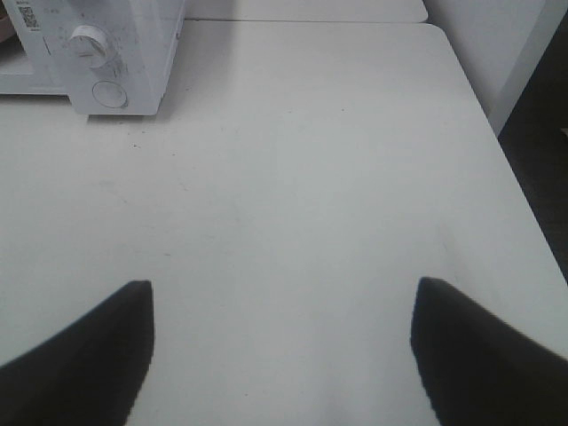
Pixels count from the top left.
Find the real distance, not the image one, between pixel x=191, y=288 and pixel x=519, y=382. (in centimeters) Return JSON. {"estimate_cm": 34.3}
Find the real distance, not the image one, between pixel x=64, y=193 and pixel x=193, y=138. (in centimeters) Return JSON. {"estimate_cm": 14.9}
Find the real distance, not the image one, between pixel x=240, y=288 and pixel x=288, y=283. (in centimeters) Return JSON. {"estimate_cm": 4.3}
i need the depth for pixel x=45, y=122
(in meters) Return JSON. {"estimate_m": 0.528}
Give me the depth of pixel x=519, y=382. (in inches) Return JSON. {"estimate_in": 2.9}
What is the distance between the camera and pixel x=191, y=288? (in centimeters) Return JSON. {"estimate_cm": 39.0}
